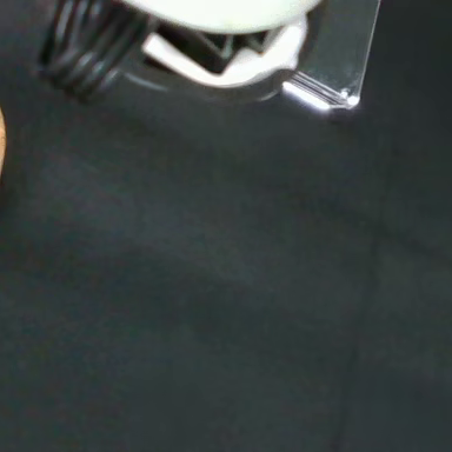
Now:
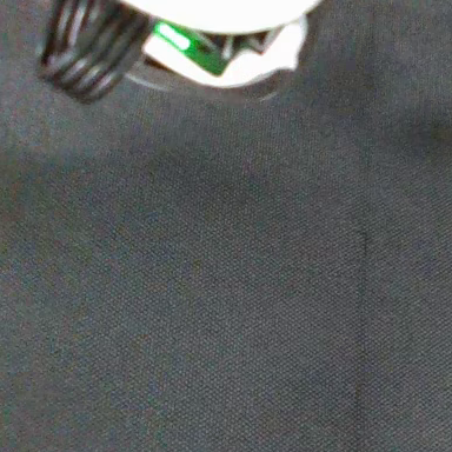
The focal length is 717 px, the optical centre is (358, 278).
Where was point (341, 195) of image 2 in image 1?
[350, 321]
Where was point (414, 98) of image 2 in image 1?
[390, 278]
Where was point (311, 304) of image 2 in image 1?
[330, 372]
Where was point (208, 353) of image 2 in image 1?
[283, 387]
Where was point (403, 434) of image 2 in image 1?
[358, 442]
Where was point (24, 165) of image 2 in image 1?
[213, 273]
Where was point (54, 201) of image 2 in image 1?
[225, 295]
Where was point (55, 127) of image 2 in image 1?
[229, 256]
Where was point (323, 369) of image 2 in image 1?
[330, 405]
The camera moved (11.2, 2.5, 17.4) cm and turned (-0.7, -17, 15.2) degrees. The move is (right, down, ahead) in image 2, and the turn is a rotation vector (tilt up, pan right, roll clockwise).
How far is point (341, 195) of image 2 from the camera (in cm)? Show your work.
Same point in image 1: (350, 321)
Lens distortion: small
Without the rotation = (350, 321) rotated by (0.7, 17, -15.2) degrees = (577, 285)
Shift in x = 577 - 341 = 236 px
Pixels from centre = 577 - 358 = 219 px
Depth = (focal length × move right - pixels from centre × move ahead) / shift = (717 × 11.2 - 219 × 17.4) / 236 = (8030.4 - 3810.6) / 236 = 4219.8 / 236 = 17.9 cm
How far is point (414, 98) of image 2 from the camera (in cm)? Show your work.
Same point in image 1: (390, 278)
Lens distortion: small
Without the rotation = (390, 278) rotated by (0.7, 17, -15.2) degrees = (608, 231)
Shift in x = 608 - 414 = 194 px
Pixels from centre = 608 - 358 = 250 px
Depth = (focal length × move right - pixels from centre × move ahead) / shift = (717 × 11.2 - 250 × 17.4) / 194 = (8030.4 - 4350) / 194 = 3680.4 / 194 = 19.0 cm
